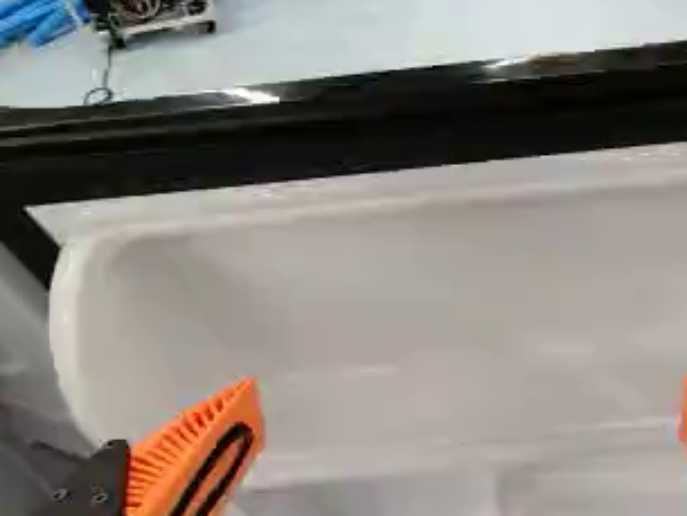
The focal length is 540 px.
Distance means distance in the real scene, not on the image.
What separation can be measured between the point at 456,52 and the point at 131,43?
4.866 feet

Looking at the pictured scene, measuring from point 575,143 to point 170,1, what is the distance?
2.738 m

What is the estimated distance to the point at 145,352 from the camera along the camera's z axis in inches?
10.73

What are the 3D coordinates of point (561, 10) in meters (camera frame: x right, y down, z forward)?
(0.909, -1.047, 2.141)

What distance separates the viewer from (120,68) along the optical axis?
2490mm

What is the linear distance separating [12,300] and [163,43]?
256.7cm

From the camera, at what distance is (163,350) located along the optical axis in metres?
0.281

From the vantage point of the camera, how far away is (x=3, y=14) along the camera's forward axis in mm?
2833

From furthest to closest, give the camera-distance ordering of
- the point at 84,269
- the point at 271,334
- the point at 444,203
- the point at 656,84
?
1. the point at 271,334
2. the point at 84,269
3. the point at 444,203
4. the point at 656,84

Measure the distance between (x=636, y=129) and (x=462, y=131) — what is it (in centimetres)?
6.5

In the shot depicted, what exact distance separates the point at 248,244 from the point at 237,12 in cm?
280.5

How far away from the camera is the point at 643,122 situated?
0.180m

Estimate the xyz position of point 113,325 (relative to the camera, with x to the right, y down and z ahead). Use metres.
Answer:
(-0.095, 0.030, 0.260)

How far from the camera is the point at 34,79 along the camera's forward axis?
2588 millimetres

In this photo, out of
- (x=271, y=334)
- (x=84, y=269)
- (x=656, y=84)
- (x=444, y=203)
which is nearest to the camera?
(x=656, y=84)

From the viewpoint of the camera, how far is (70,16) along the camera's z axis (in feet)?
9.276

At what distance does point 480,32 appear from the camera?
213.1cm

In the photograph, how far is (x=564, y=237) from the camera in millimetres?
230

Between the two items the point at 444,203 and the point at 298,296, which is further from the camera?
the point at 298,296

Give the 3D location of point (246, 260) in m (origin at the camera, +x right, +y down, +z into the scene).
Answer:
(-0.042, 0.002, 0.265)

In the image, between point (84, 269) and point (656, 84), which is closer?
point (656, 84)

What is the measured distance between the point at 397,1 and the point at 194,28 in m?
0.930
